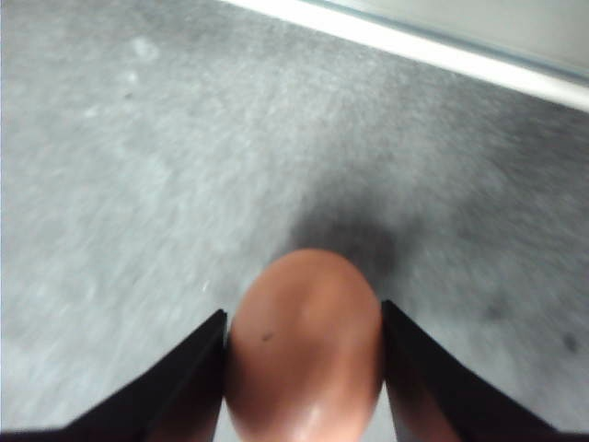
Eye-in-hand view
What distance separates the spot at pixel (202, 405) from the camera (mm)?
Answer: approx. 92mm
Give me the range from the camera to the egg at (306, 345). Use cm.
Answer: approx. 9.0cm
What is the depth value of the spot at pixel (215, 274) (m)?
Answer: approx. 0.146m
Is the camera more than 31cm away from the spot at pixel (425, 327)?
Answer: no
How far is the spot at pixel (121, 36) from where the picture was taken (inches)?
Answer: approx. 5.9in
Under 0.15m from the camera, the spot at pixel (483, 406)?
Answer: yes
